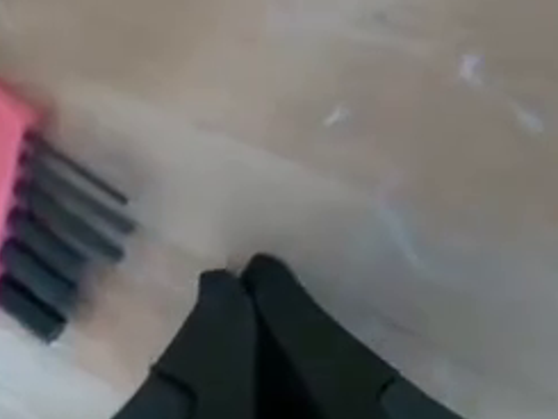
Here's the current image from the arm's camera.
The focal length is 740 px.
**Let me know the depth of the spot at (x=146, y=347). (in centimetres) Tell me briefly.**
The camera is 11.8cm from the spot at (x=146, y=347).

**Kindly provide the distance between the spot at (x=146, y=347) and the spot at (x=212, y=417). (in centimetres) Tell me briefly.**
Around 5.6cm, point to point.

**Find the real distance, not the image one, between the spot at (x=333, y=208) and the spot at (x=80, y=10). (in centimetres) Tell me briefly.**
4.8cm or so.

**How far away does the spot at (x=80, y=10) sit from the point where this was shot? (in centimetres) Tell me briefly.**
Somewhere near 10.8cm.

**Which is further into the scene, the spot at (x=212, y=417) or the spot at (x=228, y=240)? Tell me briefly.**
The spot at (x=228, y=240), I'd say.

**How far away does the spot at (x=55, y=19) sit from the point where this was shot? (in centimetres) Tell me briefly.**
I'd estimate 11.0cm.

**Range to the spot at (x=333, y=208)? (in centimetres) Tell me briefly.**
Approximately 10.4cm.

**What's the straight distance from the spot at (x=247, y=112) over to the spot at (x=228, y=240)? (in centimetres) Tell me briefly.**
Around 1.9cm.

